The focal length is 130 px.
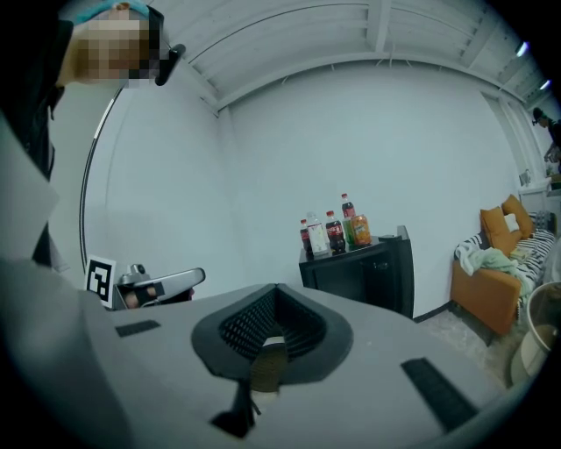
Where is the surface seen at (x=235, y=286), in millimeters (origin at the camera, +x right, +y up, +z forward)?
(-342, -514, 954)

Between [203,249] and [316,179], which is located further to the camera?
[316,179]

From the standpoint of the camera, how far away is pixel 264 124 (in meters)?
1.121

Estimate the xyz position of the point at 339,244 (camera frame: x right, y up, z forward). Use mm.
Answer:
(234, -89, 479)

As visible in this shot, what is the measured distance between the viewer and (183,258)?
642 mm

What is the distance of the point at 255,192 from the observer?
3.715ft

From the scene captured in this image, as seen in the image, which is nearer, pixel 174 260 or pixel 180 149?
pixel 174 260

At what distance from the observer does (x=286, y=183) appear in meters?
1.060

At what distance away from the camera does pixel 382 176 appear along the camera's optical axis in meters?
0.844

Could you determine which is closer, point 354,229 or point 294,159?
point 354,229

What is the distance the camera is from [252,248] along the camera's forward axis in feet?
3.720

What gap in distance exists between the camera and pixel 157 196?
56.4cm

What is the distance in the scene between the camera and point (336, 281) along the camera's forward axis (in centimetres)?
74.5

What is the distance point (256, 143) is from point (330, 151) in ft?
2.204

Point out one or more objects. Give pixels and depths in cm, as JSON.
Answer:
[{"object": "drinks", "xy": [336, 231], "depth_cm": 47.6}]

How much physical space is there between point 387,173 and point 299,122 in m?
0.865

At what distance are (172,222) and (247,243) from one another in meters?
0.637

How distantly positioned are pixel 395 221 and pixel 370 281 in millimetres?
559
